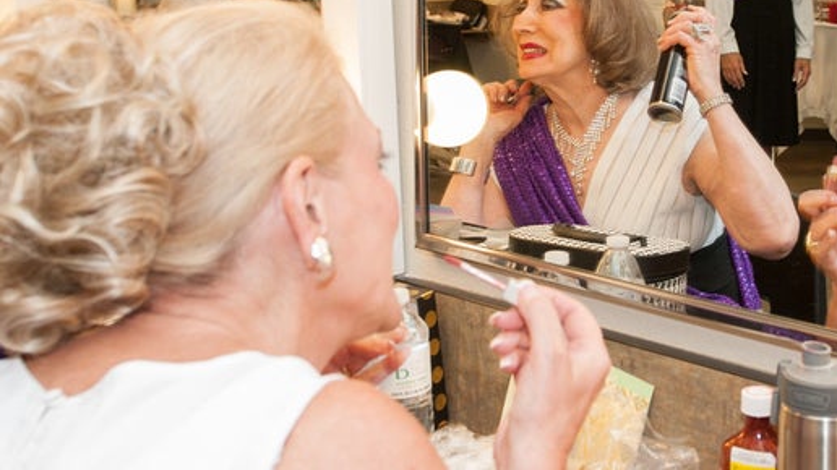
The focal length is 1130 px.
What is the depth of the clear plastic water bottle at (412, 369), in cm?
137.8
